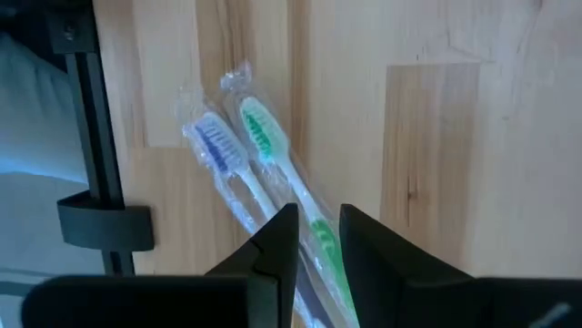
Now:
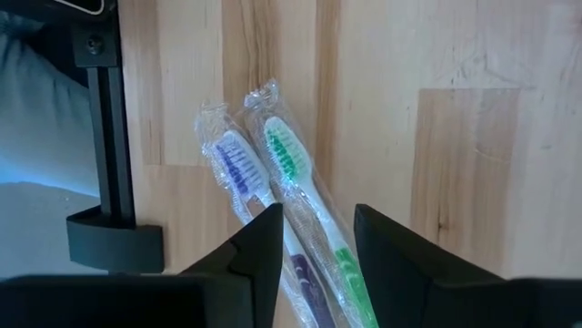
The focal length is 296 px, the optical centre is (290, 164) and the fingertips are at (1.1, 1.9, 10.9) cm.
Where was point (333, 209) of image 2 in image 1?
[308, 182]
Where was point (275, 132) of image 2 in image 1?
[251, 112]
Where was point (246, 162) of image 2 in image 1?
[225, 142]
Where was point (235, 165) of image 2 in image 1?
[215, 144]
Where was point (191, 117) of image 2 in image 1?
[170, 100]
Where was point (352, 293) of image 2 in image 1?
[328, 260]
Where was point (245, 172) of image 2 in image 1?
[224, 151]
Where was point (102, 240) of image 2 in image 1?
[93, 222]
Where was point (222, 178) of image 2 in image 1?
[202, 157]
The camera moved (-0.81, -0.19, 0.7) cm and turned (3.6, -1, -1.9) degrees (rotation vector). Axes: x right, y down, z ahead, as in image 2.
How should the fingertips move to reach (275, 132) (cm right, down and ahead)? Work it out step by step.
Match in image 1: (251, 112)
Lens distortion: small
With the camera's turn undone = (251, 112) rotated by (-3.6, 1, 1.9) degrees = (258, 130)
Parallax in x = 258 − 275 = -17 px
Pixels from centre = 258 − 290 = -32 px
Depth = (focal length × move right − pixels from centre × move ahead) / parallax = (296 × (-0.81) − (-32) × 0.7) / (-17) = (-239.76 − (-22.4)) / (-17) = -217.36 / (-17) = 12.8 cm
Right of the camera = (x − centre x) × depth / focal length = (275 − 290) × 12.8 / 296 = -0.6 cm
Down from the camera = (y − centre y) × depth / focal length = (132 − 164) × 12.8 / 296 = -1.4 cm
Offset = (right, down, depth) − fingertips = (-0.6, -1.4, 12.8) − (1.1, 1.9, 10.9) = (-1.7, -3.3, 1.9) cm
Between the fingers? no
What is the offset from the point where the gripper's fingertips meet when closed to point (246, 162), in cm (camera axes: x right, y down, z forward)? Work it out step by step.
Match in image 1: (225, 142)
Lens distortion: small
With the camera's turn undone = (225, 142) rotated by (-3.6, 1, 1.9) degrees = (231, 159)
Parallax in x = 231 − 246 = -15 px
Pixels from centre = 231 − 290 = -59 px
Depth = (focal length × move right − pixels from centre × move ahead) / parallax = (296 × (-0.81) − (-59) × 0.7) / (-15) = (-239.76 − (-41.3)) / (-15) = -198.46 / (-15) = 13.2 cm
Right of the camera = (x − centre x) × depth / focal length = (246 − 290) × 13.2 / 296 = -2.0 cm
Down from the camera = (y − centre y) × depth / focal length = (162 − 164) × 13.2 / 296 = -0.1 cm
Offset = (right, down, depth) − fingertips = (-2.0, -0.1, 13.2) − (1.1, 1.9, 10.9) = (-3.1, -2.0, 2.3) cm
Between the fingers? no
